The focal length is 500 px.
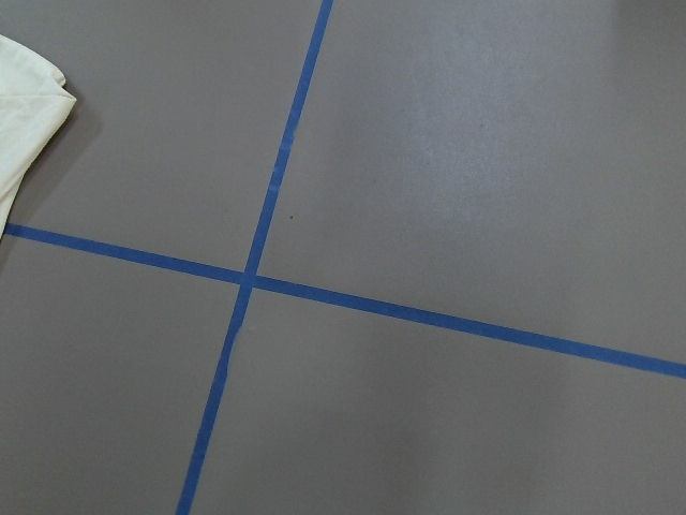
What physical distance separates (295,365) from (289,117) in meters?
0.206

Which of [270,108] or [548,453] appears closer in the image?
[548,453]

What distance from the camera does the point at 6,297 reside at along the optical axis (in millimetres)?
401

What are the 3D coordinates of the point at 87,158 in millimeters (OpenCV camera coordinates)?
(-222, -84, 428)

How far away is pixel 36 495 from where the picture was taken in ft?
1.185

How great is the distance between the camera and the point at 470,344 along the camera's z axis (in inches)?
14.37

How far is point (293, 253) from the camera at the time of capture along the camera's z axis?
1.286 feet

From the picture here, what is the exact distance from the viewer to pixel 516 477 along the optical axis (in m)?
0.341

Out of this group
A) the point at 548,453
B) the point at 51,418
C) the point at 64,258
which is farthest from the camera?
the point at 64,258

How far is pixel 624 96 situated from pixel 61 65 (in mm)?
493

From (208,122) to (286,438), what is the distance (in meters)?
0.266

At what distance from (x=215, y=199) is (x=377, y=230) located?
0.136 meters

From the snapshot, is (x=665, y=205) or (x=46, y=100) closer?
(x=665, y=205)

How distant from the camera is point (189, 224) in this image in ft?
1.329

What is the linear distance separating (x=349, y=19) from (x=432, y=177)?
0.167m

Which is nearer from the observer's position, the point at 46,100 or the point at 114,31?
the point at 46,100

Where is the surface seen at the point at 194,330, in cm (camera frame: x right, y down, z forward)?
(-11.6, 5.8, 38.3)

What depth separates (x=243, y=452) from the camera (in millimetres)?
358

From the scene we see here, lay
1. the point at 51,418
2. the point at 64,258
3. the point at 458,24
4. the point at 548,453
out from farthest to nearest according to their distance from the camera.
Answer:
1. the point at 458,24
2. the point at 64,258
3. the point at 51,418
4. the point at 548,453

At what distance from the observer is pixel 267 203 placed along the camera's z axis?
0.404m

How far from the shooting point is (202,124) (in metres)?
0.427

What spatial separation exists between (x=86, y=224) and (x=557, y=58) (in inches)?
16.50

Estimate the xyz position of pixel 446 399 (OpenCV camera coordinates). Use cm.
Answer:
(7.3, 10.3, 35.7)
